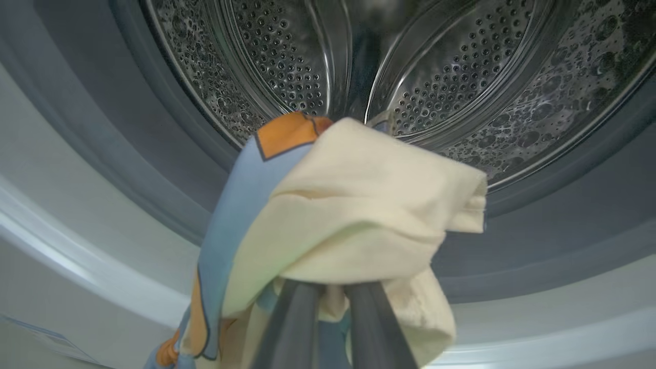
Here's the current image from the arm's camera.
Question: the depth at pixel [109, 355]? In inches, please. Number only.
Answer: 7.5

